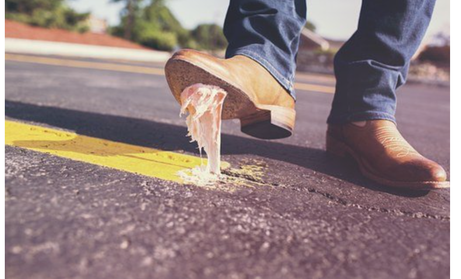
Please tell me how long the gum stuck to pavement at (204, 129) is. In centimetres, please. Round it. -> The real-world length of the gum stuck to pavement at (204, 129) comes to approximately 19 cm.
What's the biggest dimension of the tan leather shoe at (240, 90)? In centimetres, please. Round it. -> In real life, the tan leather shoe at (240, 90) is about 27 cm long.
Whats the length of the shoe sole at (233, 101)
In centimetres, please. Round it. -> End to end, the shoe sole at (233, 101) spans about 28 cm.
Estimate the true distance between the tan leather shoe at (240, 90) and the shoe sole at (233, 101). In centimetres, please. Round it. -> The distance separating the tan leather shoe at (240, 90) and the shoe sole at (233, 101) is roughly 4 cm.
Tell me the distance from the camera to the shoe sole at (233, 101). In centimetres, please. Round it. -> From the viewpoint of this photo, the shoe sole at (233, 101) is 115 cm away.
